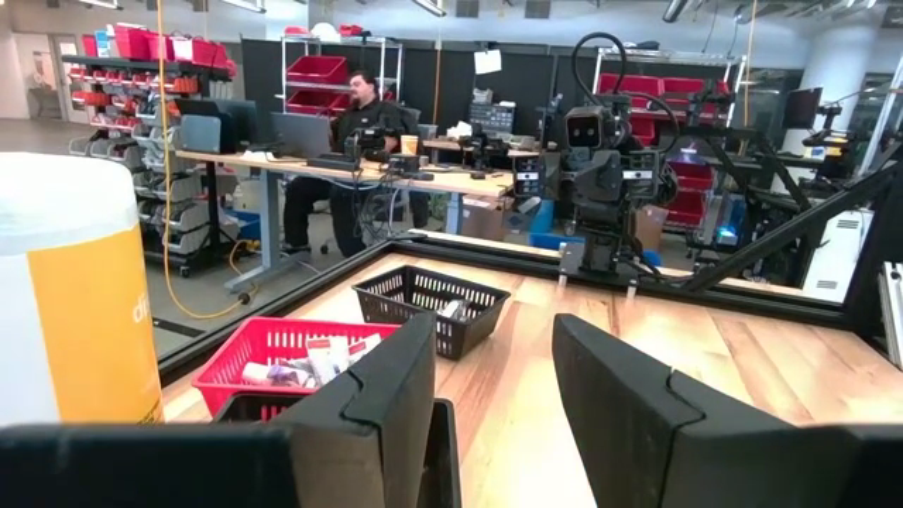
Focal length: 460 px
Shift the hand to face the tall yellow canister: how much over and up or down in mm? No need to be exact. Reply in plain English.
Jog 183mm left and 66mm down.
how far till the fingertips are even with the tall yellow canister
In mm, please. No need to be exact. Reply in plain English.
79mm or so.
